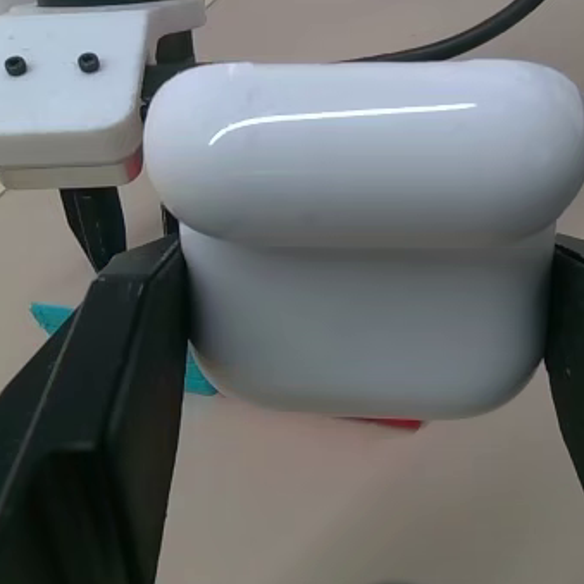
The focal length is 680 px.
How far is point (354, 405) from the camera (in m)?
0.09
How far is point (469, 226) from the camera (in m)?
0.07
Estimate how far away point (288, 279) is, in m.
0.09
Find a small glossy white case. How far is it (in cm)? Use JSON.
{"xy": [369, 209], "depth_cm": 7.4}
